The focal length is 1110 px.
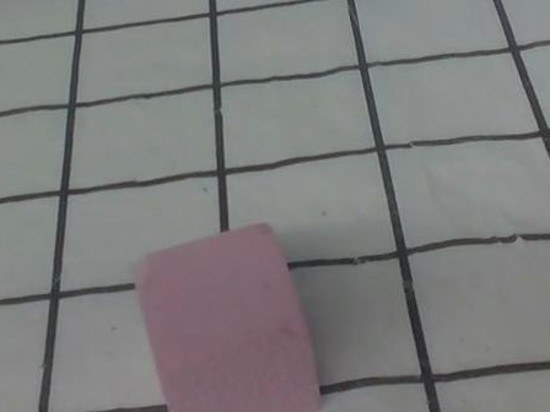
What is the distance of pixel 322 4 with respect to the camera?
0.384m

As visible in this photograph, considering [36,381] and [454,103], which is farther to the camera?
[454,103]

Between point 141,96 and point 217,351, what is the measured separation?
13.5 cm

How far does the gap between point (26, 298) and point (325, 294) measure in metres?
0.083

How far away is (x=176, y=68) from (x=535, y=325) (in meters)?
0.152

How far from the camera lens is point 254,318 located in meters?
0.250

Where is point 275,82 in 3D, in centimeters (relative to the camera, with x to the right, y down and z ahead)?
(0.0, -4.0, 35.7)

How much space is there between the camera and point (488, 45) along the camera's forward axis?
14.04 inches

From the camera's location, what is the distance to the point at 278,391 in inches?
10.23

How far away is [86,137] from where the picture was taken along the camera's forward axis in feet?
1.149

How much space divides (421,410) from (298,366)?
1.35 inches

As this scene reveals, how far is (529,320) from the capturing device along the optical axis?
0.283 m

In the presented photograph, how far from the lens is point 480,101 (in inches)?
13.37

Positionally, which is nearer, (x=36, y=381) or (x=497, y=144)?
(x=36, y=381)

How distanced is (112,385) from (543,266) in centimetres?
11.5

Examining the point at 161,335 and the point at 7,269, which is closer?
the point at 161,335

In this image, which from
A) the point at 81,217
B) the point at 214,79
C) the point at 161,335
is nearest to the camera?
the point at 161,335

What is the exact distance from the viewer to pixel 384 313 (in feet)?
0.948

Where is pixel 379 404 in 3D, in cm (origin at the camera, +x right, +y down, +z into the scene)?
(2.5, 4.7, 27.1)

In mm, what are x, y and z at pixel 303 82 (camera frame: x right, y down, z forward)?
(9, -40, 355)

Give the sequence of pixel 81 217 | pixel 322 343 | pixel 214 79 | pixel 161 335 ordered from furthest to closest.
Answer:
pixel 214 79
pixel 81 217
pixel 322 343
pixel 161 335

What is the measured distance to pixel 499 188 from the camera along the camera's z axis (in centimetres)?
31.4

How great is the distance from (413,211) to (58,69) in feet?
0.453
